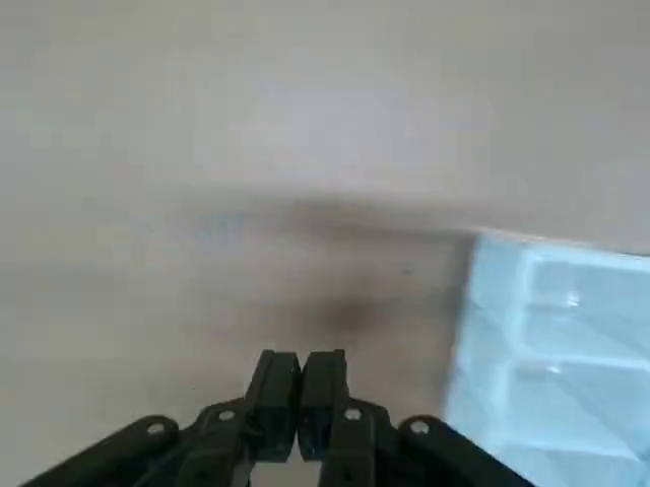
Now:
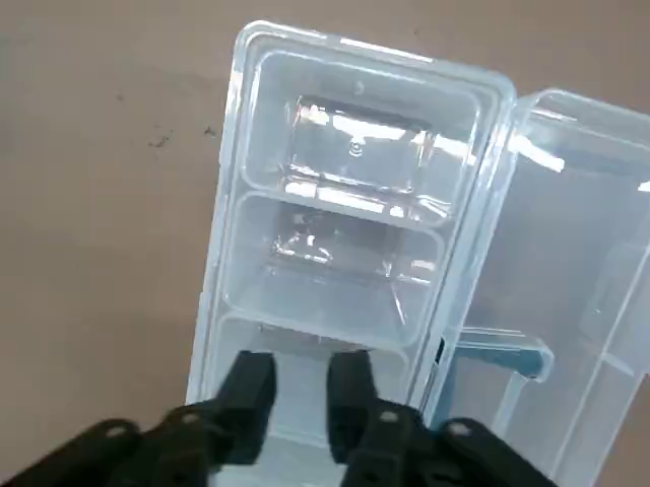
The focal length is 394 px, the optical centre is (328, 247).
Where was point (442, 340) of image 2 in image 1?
out of view
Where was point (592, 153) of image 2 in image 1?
out of view
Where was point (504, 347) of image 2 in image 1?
out of view
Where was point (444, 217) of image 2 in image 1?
out of view
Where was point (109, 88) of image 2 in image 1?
[319, 244]
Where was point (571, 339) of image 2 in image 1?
out of view
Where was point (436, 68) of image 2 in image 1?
out of view
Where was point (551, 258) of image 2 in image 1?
out of view
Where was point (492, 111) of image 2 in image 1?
out of view
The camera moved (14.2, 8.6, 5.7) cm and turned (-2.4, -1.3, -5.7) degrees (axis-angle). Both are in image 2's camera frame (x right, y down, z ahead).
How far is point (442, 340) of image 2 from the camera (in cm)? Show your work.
Same point in image 1: out of view, so can't triangulate
Depth by eye ≈ 17.4 cm
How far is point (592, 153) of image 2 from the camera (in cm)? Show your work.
Same point in image 1: out of view, so can't triangulate
Depth by eye ≈ 23.7 cm
